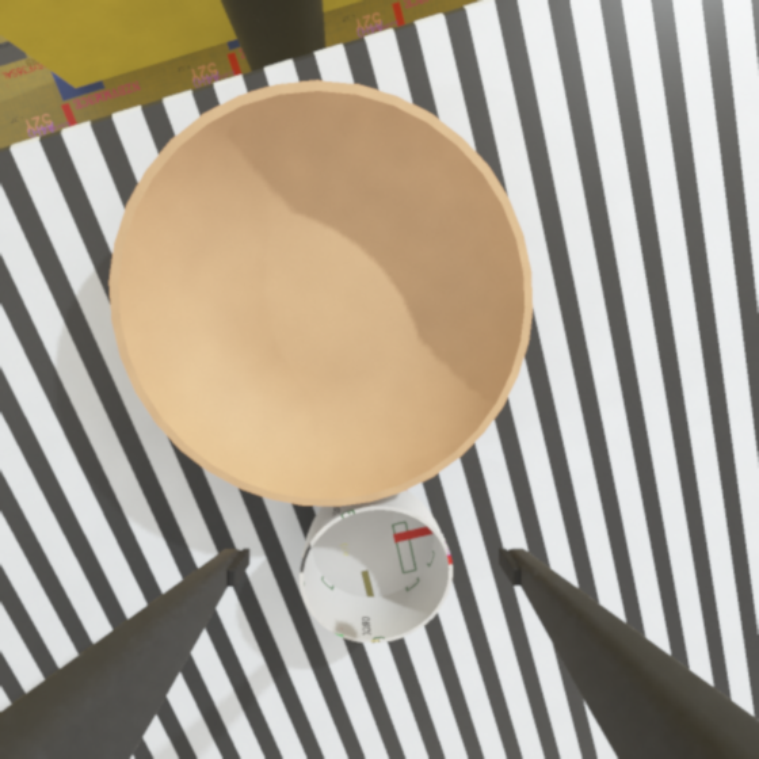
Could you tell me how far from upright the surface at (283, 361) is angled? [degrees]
90°.
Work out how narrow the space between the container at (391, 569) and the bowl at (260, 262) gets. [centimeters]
0.5 cm.
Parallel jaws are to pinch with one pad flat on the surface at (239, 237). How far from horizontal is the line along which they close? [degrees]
65°.
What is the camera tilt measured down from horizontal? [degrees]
77°.
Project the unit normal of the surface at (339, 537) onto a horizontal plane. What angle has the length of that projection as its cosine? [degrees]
90°.
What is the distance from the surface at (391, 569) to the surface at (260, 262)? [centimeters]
14.8 cm.
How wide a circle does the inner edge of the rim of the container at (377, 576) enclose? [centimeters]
5.9 cm.
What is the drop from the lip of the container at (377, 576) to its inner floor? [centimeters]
2.5 cm.
